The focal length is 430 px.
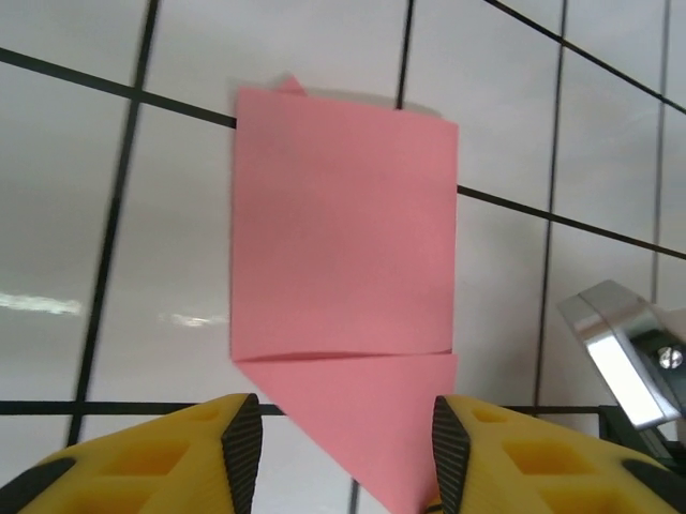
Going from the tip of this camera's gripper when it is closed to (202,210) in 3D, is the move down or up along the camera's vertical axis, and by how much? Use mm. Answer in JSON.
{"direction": "up", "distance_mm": 51}

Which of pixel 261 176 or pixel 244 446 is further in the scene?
pixel 261 176

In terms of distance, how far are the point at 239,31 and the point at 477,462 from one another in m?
0.156

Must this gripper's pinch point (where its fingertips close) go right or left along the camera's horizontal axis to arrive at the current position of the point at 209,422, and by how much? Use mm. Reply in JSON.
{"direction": "left", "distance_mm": 25}

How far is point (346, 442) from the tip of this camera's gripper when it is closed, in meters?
0.081

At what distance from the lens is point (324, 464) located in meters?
0.161

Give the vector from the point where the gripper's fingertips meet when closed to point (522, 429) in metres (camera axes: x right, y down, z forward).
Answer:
(0.030, -0.005, -0.022)

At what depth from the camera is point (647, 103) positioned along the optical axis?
26.9cm

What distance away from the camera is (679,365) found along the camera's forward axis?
0.123 m

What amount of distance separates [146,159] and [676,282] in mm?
319

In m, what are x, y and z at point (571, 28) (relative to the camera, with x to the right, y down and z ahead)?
(0.131, -0.131, 0.238)

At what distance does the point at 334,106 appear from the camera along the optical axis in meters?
0.169

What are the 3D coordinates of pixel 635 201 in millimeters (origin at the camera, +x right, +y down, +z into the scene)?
(180, -35, 258)

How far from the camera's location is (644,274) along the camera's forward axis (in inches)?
10.20

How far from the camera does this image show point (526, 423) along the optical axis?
0.074 metres

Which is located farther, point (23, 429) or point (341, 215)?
point (341, 215)

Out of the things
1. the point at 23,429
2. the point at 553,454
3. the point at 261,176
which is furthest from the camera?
the point at 261,176

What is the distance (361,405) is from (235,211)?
9.0 centimetres

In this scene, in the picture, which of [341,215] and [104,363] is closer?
[104,363]

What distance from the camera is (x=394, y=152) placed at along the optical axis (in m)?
0.181

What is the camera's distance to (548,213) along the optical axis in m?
0.222

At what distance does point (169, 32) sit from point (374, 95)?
3.18 inches

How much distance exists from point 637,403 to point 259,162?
14.9 centimetres

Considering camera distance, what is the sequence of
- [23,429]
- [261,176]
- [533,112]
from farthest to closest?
[533,112] > [261,176] > [23,429]

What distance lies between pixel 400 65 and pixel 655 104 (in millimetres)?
199

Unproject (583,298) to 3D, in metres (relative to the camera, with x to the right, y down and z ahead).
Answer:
(0.090, 0.014, 0.157)

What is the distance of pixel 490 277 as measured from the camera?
20.2cm
